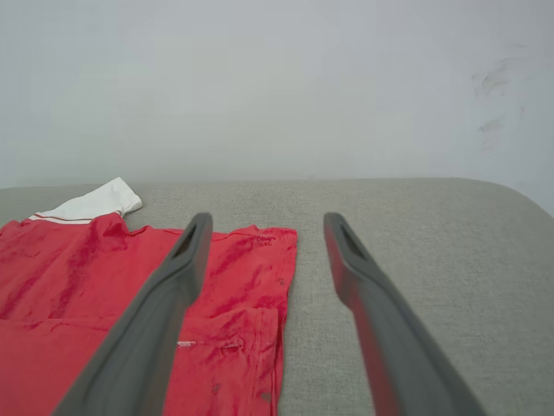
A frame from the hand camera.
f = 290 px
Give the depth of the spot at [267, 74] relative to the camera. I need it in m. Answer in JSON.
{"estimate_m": 0.535}
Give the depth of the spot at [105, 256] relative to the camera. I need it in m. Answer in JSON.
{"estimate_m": 0.319}
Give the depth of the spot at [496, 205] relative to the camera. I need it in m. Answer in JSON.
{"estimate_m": 0.392}
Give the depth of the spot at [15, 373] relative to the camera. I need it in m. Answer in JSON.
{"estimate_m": 0.214}
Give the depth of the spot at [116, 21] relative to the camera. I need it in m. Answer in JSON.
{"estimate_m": 0.497}
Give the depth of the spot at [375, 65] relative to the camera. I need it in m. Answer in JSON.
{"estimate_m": 0.516}
